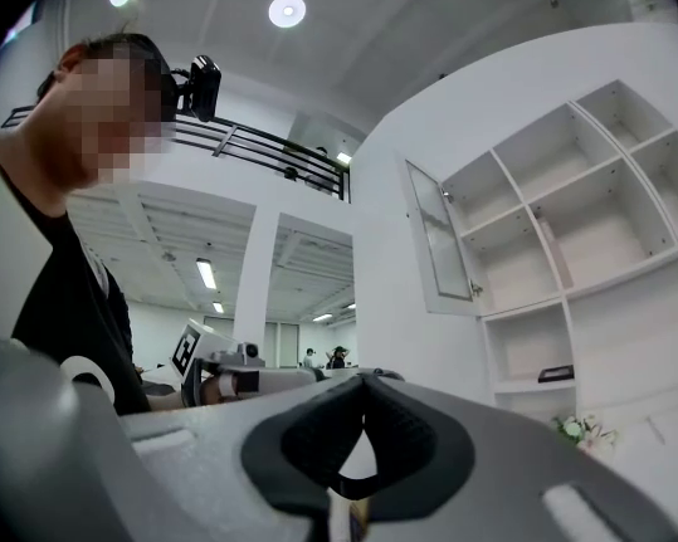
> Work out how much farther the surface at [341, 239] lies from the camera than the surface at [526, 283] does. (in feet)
5.0
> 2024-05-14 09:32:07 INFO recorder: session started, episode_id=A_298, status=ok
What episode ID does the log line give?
The episode ID is A_298.
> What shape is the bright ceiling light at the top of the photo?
The light is round.
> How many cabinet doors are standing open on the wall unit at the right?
One cabinet door is standing open.
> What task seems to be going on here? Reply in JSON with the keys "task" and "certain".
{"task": "a person wearing a head-mounted device seems to be working with hand-held gripper equipment, but the exact task isn't clear", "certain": false}
